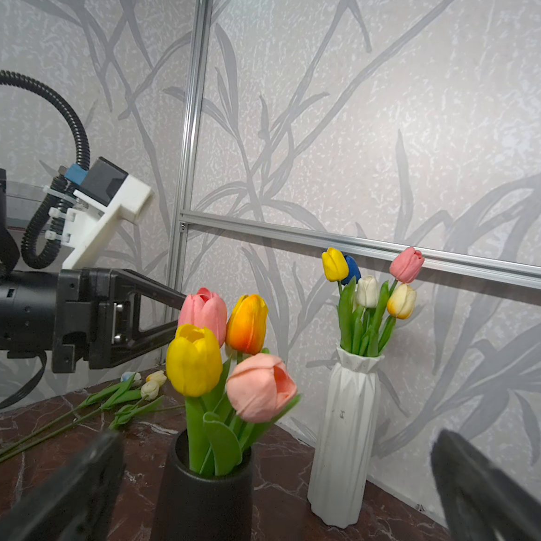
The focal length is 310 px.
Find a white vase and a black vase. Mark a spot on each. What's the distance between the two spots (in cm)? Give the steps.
White vase: at (346, 433), depth ≈ 44.4 cm
Black vase: at (203, 506), depth ≈ 22.9 cm
Difference in the image plane ≈ 16.4 cm
Depth difference = 44.4 - 22.9 = 21.5 cm
Total distance = √(difference in the image plane² + depth difference²) = √(16.4² + 21.5²) = 27.0 cm
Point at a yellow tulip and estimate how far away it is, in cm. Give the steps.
Pixel: (194, 366)
Opposite edges: (166, 358), (222, 363)
Span in pixels = √((222 - 166)² + (363 - 358)²) = 56 px
Real span ≈ 3.8 cm
Distance = focal length × real span / span in pixels = 310 × 3.8 / 56 = 21.0 cm
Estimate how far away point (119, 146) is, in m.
0.754
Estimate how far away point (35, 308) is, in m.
0.222
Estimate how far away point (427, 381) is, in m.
0.551
